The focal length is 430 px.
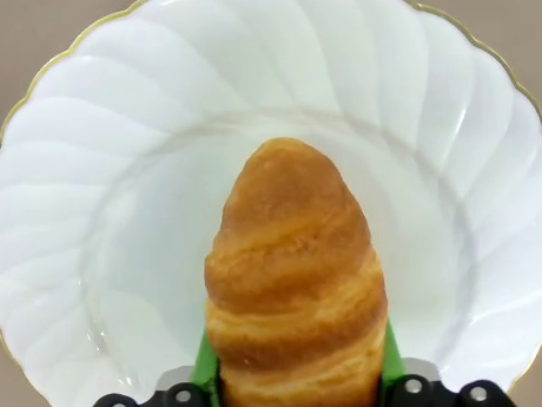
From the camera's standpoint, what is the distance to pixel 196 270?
0.453 ft

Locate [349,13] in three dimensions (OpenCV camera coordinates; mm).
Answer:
(20, -50, 102)

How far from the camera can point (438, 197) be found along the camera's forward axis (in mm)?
126

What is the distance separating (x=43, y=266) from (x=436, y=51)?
14.2 cm

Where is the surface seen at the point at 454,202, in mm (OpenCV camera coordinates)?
(58, -1, 126)

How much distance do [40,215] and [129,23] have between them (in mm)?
68

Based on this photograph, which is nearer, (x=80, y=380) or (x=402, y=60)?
(x=402, y=60)

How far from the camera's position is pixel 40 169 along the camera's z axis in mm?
117

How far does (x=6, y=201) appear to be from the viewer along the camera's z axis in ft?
0.389

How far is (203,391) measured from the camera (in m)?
0.102

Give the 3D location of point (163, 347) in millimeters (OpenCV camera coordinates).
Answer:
(-41, 54, 150)

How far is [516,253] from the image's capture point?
0.437ft

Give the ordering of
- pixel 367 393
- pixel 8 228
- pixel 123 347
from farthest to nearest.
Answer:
pixel 123 347 → pixel 8 228 → pixel 367 393

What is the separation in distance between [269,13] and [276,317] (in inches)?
3.00

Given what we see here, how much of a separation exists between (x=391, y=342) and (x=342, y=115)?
67 mm

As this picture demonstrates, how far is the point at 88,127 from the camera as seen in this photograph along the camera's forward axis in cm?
11.4

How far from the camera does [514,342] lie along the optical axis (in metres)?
0.148

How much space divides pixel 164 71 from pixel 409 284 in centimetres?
10.4

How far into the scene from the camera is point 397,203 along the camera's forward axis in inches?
5.00

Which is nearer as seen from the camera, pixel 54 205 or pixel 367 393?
pixel 367 393

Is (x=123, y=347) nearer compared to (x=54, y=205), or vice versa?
(x=54, y=205)

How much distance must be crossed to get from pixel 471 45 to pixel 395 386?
0.310ft

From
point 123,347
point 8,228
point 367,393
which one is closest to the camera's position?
point 367,393
